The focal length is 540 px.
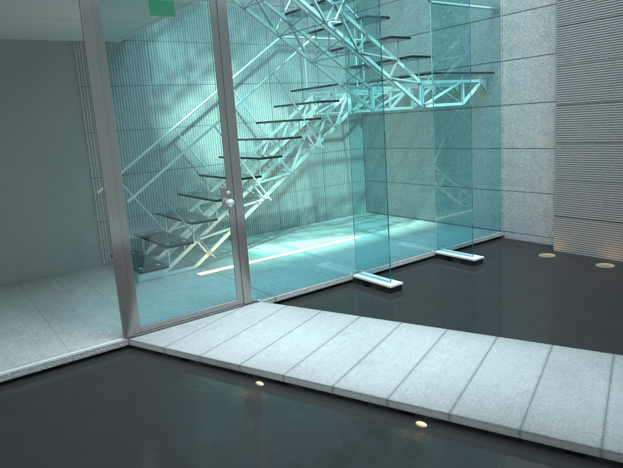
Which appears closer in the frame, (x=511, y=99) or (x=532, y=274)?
(x=532, y=274)

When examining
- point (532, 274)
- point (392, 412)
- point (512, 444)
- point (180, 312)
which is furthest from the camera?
point (532, 274)

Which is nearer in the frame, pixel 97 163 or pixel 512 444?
pixel 512 444

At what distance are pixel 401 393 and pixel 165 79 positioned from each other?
85.5 inches

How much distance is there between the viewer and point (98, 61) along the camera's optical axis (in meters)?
2.93

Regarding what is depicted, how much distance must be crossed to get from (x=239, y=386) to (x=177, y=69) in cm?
185

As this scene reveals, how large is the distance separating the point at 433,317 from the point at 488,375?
896mm

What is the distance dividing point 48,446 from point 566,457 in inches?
79.8

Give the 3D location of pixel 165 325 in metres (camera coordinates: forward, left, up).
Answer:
(3.33, 0.90, -0.68)

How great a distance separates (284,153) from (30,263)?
2.57m

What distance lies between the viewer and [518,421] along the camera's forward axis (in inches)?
81.8

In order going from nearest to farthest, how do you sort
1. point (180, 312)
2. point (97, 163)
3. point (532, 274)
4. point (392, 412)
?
point (392, 412) → point (180, 312) → point (532, 274) → point (97, 163)

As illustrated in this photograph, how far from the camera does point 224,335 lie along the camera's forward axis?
3130 millimetres

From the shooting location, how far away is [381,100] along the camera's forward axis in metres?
3.70

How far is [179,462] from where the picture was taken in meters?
2.06

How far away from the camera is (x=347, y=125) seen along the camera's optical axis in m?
4.01

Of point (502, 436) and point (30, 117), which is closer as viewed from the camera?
point (502, 436)

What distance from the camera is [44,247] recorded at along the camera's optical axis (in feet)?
15.4

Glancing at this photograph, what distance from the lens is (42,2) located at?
129 inches

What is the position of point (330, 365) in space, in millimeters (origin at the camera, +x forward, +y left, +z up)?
(2655, -94, -741)

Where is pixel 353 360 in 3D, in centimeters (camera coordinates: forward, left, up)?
(270, -21, -73)

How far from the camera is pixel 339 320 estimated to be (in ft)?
10.6

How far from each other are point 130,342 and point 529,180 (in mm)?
3722
